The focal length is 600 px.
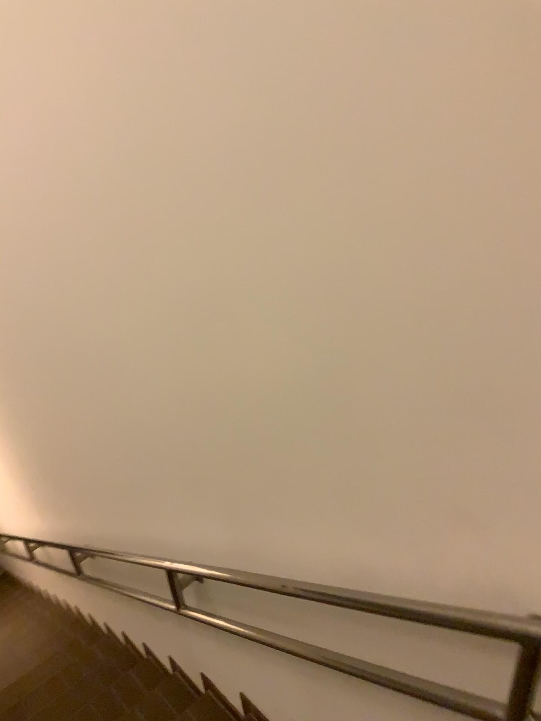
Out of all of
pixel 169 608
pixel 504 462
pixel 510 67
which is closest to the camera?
pixel 510 67

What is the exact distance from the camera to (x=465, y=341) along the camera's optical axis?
29.5 inches

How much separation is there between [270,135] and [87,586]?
3.29m

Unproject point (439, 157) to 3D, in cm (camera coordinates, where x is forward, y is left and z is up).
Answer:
(67, -19, 22)

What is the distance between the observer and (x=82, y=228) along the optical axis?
4.88 feet

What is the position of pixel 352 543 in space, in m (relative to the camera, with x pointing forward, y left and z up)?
(1.15, -0.16, -0.37)

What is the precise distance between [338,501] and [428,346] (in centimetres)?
44

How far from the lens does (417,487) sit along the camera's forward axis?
94 centimetres

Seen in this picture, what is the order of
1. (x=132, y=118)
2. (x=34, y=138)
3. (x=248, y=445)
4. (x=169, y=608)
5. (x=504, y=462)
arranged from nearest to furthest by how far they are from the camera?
(x=504, y=462) < (x=132, y=118) < (x=248, y=445) < (x=34, y=138) < (x=169, y=608)

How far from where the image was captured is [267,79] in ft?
2.68

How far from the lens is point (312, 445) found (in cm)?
111

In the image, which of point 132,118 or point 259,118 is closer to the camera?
point 259,118

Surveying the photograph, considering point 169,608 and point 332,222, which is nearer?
point 332,222

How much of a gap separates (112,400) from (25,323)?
2.13 feet

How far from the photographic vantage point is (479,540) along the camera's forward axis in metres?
0.88

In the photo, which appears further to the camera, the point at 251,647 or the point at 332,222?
the point at 251,647

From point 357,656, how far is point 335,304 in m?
0.79

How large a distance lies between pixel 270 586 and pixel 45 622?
3241 mm

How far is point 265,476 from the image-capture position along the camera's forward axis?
130 centimetres

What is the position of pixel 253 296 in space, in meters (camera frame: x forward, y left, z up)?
(1.05, 0.03, 0.10)

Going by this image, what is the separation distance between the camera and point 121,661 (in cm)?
308

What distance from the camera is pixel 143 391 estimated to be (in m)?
1.62

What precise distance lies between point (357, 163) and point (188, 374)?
0.74 m
